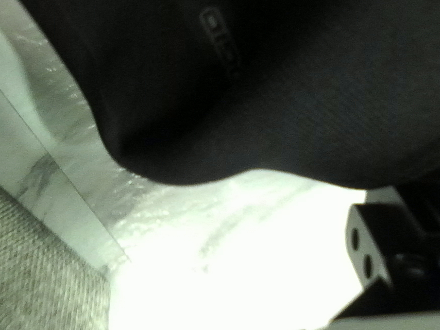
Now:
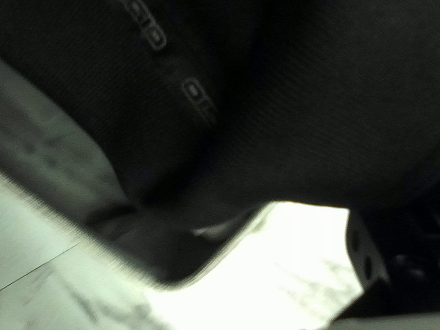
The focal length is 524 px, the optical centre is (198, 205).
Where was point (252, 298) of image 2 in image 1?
out of view
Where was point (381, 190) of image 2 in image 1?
on the gripper
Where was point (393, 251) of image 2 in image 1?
on the gripper
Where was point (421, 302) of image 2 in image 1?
on the gripper
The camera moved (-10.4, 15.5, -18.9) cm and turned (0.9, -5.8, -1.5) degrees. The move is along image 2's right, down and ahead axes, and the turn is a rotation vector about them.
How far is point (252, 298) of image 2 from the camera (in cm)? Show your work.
Same point in image 1: out of view, so can't triangulate
Depth by eye: about 48.6 cm
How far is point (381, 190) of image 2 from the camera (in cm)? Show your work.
Same point in image 1: it moves with the camera, so can't triangulate
Depth by eye: about 10.8 cm
